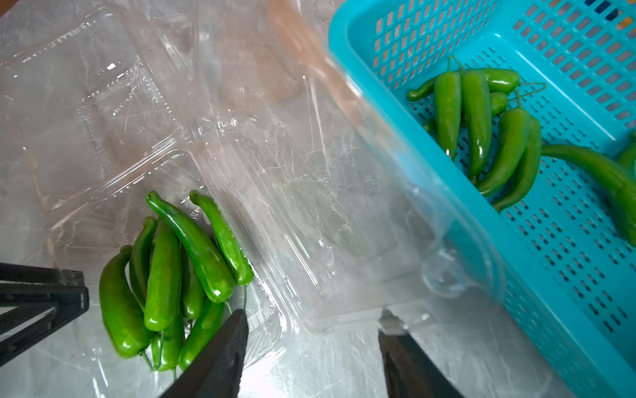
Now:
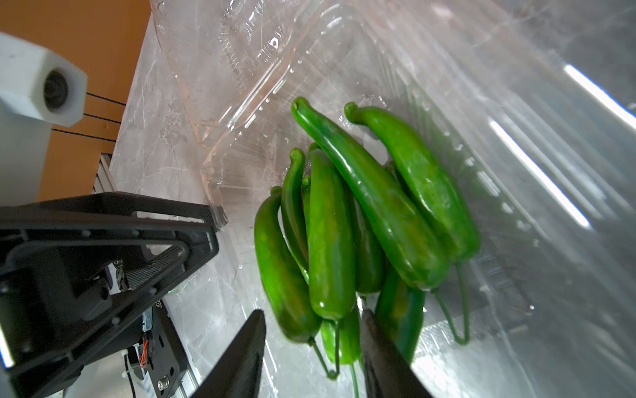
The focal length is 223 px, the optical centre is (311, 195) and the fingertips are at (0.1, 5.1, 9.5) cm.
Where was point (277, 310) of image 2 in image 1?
[115, 334]
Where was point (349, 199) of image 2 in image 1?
[181, 256]
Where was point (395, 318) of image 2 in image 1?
[203, 325]
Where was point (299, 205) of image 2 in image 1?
[144, 260]
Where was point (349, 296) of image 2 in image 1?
[173, 312]
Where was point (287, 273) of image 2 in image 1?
[127, 307]
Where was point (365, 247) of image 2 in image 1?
[190, 283]
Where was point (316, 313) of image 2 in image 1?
[148, 328]
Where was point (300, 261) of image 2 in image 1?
[140, 298]
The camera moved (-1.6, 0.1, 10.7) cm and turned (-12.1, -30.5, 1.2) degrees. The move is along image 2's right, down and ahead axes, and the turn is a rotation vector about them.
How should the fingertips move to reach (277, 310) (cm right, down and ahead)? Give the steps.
Same point in image 1: (115, 334)
Lens distortion: small, but non-square pixels can throw off triangulation
Depth ≈ 10.7 cm
Right of the camera ≈ -1.6 cm
Down from the camera ≈ 5.1 cm
From the fingertips = (right, down, depth) - fingertips = (-1.6, 5.1, 10.7) - (0.1, 5.1, 9.5) = (-1.7, 0.0, 1.2) cm
Would closing now pinch that exact spot? maybe
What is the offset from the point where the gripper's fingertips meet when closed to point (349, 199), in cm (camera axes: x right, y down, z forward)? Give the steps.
Same point in image 1: (181, 256)
Lens distortion: small
With the camera's turn undone = (181, 256) rotated by (12.1, 30.5, -1.2) degrees = (315, 203)
Disparity in x = 315 - 349 = -34 px
Pixels from centre = 315 - 311 = 4 px
Depth = (focal length · move right - pixels from centre · move ahead) / disparity = (223 · (-1.6) - 4 · 10.7) / (-34) = (-356.8 - 42.8) / (-34) = -399.6 / (-34) = 11.8 cm
Right of the camera = (x - centre x) · depth / focal length = (349 - 311) · 11.8 / 223 = 2.0 cm
Down from the camera = (y - centre y) · depth / focal length = (199 - 195) · 11.8 / 223 = 0.2 cm
From the fingertips = (right, down, depth) - fingertips = (2.0, 0.2, 11.8) - (0.1, 5.1, 9.5) = (1.9, -4.9, 2.3) cm
Would closing now pinch that exact spot? no
